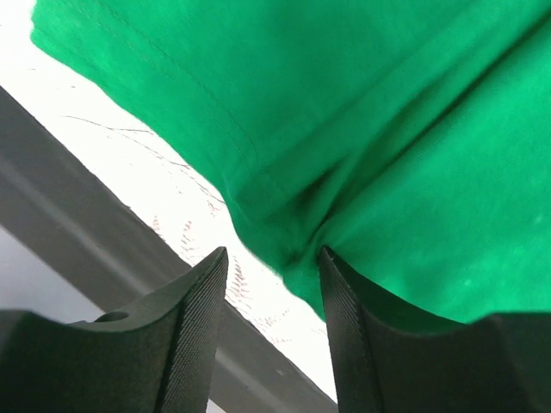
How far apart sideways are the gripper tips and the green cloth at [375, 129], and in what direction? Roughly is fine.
0.04 m to the right

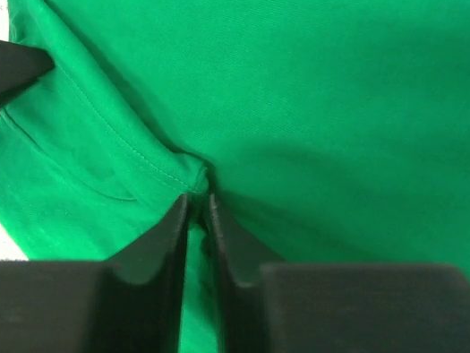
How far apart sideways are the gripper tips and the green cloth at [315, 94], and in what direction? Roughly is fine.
0.04 m to the right

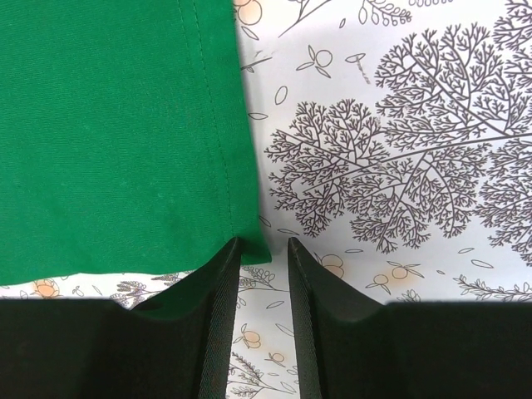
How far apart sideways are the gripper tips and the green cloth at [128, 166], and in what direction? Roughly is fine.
0.06 m to the left

